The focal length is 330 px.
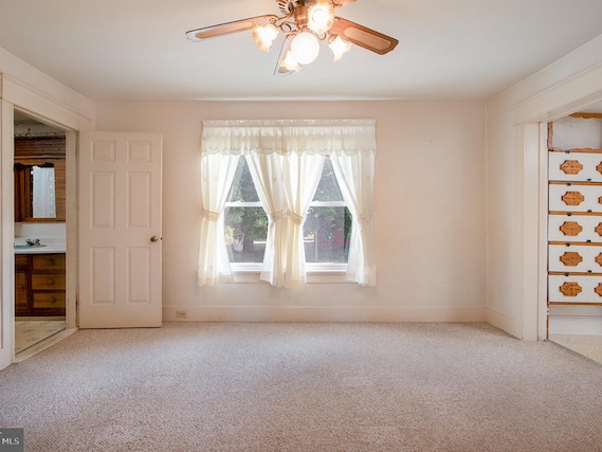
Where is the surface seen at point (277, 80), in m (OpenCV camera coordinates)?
(-0.23, -1.40, 3.21)

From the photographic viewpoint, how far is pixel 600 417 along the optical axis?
205 cm

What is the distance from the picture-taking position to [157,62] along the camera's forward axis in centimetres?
280

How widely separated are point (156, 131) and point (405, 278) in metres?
3.31

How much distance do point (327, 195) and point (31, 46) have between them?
2.95 meters

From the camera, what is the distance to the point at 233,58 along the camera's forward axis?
108 inches

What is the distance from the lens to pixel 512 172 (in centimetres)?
344

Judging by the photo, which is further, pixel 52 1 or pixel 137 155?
pixel 137 155

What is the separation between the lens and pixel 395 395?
224cm

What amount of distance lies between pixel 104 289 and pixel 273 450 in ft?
8.77

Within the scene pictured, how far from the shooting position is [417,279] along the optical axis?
384cm

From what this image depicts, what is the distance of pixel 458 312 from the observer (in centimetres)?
385

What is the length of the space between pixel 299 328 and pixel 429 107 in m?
2.86

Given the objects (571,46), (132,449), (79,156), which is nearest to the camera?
(132,449)

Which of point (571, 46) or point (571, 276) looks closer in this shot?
point (571, 46)

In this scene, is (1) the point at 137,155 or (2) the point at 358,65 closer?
(2) the point at 358,65

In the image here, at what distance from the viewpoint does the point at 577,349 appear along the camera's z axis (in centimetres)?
318

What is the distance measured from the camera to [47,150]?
4205 mm

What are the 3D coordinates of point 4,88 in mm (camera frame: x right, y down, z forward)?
(-2326, -1079, 2520)

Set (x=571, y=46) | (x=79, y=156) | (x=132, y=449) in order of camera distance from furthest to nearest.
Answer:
1. (x=79, y=156)
2. (x=571, y=46)
3. (x=132, y=449)

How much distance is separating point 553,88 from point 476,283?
206 centimetres

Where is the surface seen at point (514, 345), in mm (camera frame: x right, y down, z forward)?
(1974, 1108, 3158)

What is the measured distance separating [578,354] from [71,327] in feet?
16.0
